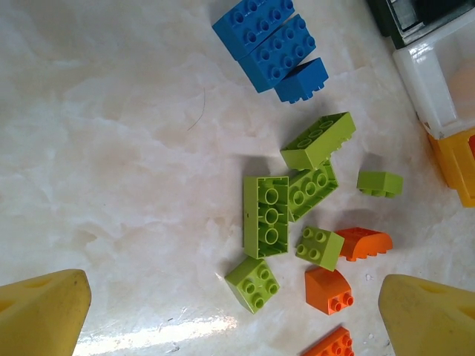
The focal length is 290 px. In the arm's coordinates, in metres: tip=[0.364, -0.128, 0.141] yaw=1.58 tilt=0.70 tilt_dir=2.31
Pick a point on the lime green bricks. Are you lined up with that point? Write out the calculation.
Lime green bricks: at (266, 216)
Where the gripper would land if lowered straight down: (137, 227)
Offset right in the image ≈ 0.100 m
Offset up in the image ≈ 0.003 m
Image right, in the arm's axes = (cos(yaw), sin(yaw)) = (cos(1.58), sin(1.58)) = (-0.009, 1.000)
Image up, in the arm's axes = (-sin(yaw), cos(yaw)) = (-1.000, -0.009)
Move = offset right × image right + offset up × image up = 0.100 × (-0.009, 1.000) + 0.003 × (-1.000, -0.009) = (-0.004, 0.100) m
New position = tip + move = (0.364, -0.128) + (-0.004, 0.100) = (0.360, -0.028) m
Length of the move = √((-0.004)² + 0.100²) = 0.100 m
Lined up (within 0.02 m)? 0.100 ≥ 0.02, so no
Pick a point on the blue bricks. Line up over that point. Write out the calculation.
Blue bricks: at (270, 38)
Where the gripper would land if lowered straight down: (137, 227)
Offset right in the image ≈ 0.094 m
Offset up in the image ≈ 0.144 m
Image right, in the arm's axes = (cos(yaw), sin(yaw)) = (cos(1.58), sin(1.58)) = (-0.009, 1.000)
Image up, in the arm's axes = (-sin(yaw), cos(yaw)) = (-1.000, -0.009)
Move = offset right × image right + offset up × image up = 0.094 × (-0.009, 1.000) + 0.144 × (-1.000, -0.009) = (-0.145, 0.093) m
New position = tip + move = (0.364, -0.128) + (-0.145, 0.093) = (0.219, -0.035) m
Length of the move = √((-0.145)² + 0.093²) = 0.172 m
Already lined up (within 0.02 m)? 0.172 ≥ 0.02, so no
